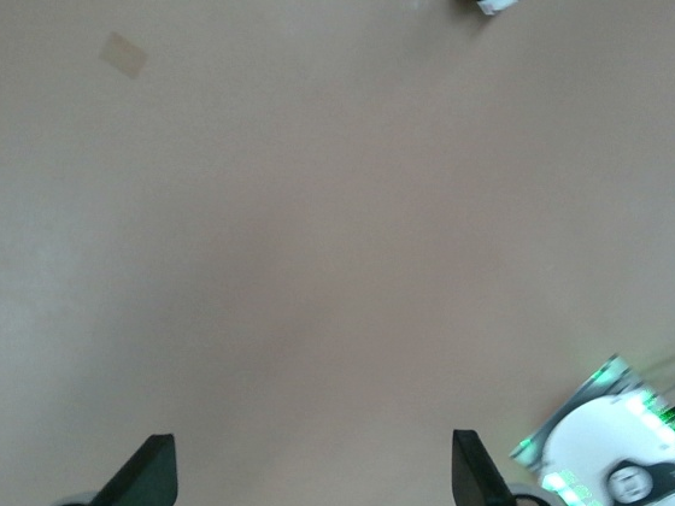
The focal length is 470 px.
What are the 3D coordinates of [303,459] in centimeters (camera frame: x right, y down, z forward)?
(-4.1, 24.9, 55.5)

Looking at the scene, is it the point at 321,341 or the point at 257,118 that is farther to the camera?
the point at 321,341

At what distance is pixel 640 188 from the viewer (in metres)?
0.525

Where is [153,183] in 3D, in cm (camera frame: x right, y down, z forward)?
(-16.1, -6.1, 41.4)

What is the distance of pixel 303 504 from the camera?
0.580m

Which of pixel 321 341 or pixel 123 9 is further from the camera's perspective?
pixel 321 341

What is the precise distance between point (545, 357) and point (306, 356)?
30.8 centimetres

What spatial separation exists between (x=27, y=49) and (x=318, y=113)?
230mm

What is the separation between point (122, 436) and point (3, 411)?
11.3cm

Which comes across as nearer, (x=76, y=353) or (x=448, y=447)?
(x=76, y=353)

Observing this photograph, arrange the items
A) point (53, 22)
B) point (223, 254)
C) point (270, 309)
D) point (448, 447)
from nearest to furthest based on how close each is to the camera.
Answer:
point (53, 22)
point (223, 254)
point (270, 309)
point (448, 447)

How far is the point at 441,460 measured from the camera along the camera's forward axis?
60.6 centimetres

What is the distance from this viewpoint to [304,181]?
441 millimetres

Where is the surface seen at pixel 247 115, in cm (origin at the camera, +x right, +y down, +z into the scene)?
(-7.8, -12.0, 41.1)

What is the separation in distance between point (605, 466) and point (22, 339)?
0.653 meters

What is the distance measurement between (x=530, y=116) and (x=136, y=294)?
424 millimetres

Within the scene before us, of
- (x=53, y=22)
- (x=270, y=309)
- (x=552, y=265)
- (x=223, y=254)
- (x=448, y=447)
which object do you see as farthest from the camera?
(x=448, y=447)

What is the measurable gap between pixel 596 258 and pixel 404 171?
0.887 ft

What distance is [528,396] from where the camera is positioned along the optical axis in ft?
1.968

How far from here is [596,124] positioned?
48.5 centimetres

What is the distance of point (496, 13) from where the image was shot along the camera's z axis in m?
0.425

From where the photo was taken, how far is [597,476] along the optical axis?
549mm

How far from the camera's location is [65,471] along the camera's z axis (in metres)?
0.492
